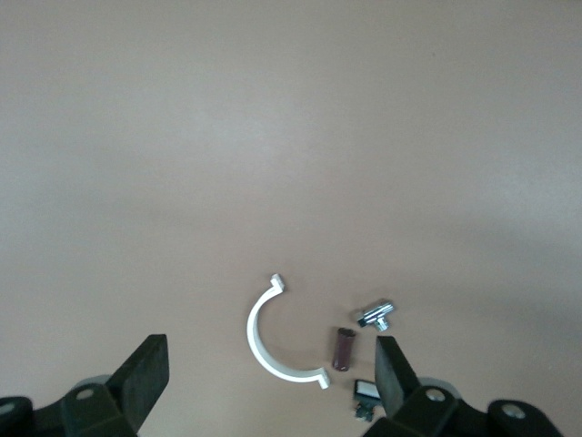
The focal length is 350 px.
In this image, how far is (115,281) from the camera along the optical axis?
25.19 inches

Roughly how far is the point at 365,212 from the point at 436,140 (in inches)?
5.71

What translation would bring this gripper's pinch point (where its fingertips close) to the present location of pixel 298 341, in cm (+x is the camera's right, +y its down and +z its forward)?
(1.8, 13.7, 42.4)

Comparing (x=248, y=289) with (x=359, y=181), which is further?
(x=248, y=289)

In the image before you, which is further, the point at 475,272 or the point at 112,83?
the point at 112,83

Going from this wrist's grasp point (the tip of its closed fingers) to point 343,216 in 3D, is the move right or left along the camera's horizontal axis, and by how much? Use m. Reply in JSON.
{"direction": "right", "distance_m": 0.087}

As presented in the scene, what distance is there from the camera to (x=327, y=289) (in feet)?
1.86

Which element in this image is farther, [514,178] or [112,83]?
[112,83]

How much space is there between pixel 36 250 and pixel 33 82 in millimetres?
306

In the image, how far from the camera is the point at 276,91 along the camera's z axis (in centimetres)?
54.2

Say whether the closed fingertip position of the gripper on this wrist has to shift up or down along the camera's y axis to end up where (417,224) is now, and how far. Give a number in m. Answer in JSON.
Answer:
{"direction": "up", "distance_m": 0.059}

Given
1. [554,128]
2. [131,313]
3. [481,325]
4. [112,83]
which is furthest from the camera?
[131,313]

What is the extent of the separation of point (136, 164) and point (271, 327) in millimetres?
360

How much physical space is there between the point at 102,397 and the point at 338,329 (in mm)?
497

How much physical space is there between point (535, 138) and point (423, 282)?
25.4cm

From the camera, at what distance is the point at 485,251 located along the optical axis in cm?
51.4

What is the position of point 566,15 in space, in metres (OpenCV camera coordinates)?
(0.356, -0.269, 0.459)

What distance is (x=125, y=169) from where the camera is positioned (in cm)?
60.7

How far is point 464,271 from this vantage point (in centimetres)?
52.4

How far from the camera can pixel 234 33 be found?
0.54 meters

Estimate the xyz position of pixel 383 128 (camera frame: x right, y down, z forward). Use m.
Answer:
(0.132, -0.138, 0.519)

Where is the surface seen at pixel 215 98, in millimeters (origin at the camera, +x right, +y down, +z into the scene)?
(-126, -197, 561)

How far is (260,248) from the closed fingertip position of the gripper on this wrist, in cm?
41.8

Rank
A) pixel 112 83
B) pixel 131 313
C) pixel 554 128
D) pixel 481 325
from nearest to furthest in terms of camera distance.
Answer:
1. pixel 554 128
2. pixel 481 325
3. pixel 112 83
4. pixel 131 313

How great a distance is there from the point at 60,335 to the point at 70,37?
54.5cm

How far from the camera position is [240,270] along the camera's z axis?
59.1cm

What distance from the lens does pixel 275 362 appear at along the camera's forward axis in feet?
1.96
